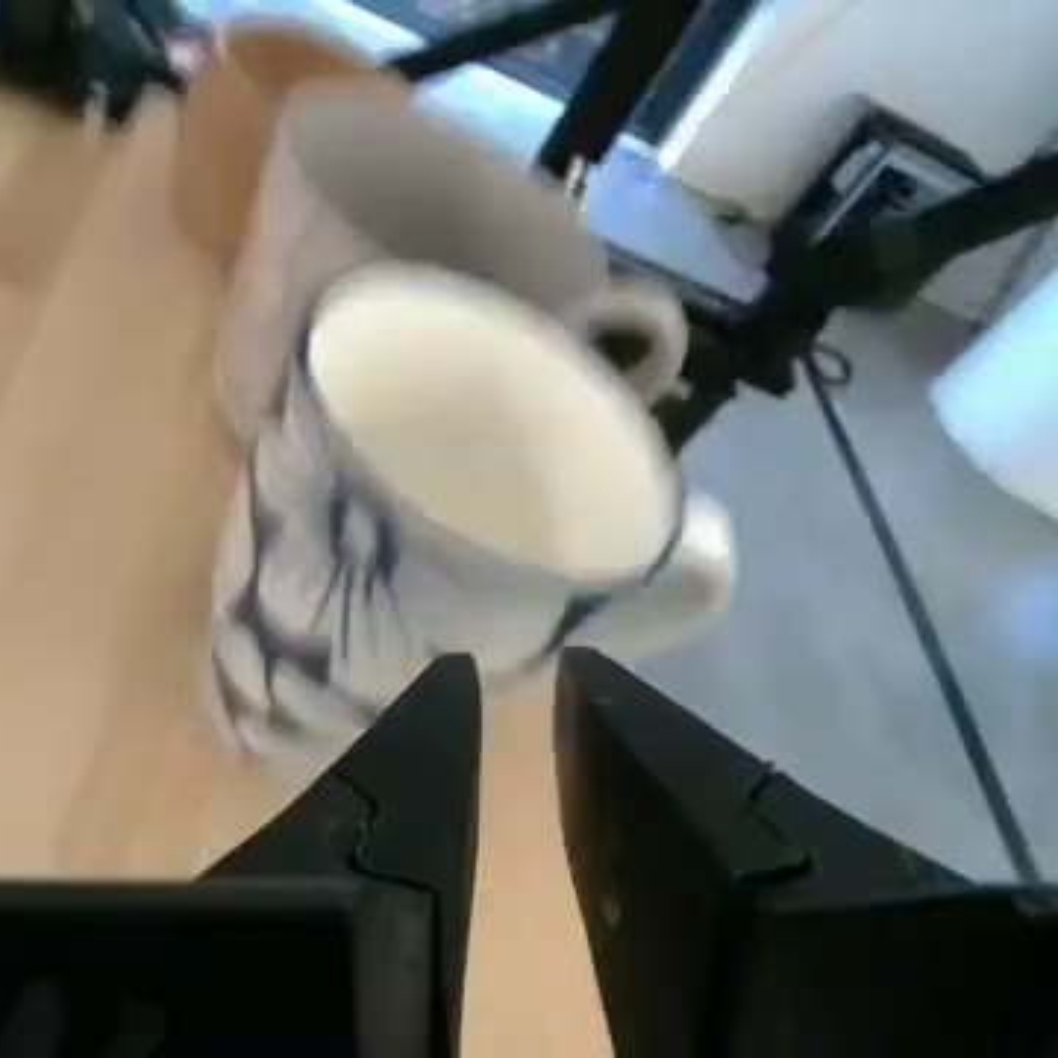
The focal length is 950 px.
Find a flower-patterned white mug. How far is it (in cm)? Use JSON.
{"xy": [559, 530], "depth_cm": 20.2}
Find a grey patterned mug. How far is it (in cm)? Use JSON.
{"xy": [395, 189], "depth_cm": 30.8}
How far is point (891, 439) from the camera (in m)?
2.61
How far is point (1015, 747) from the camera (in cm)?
190.0
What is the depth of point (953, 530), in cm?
241.4
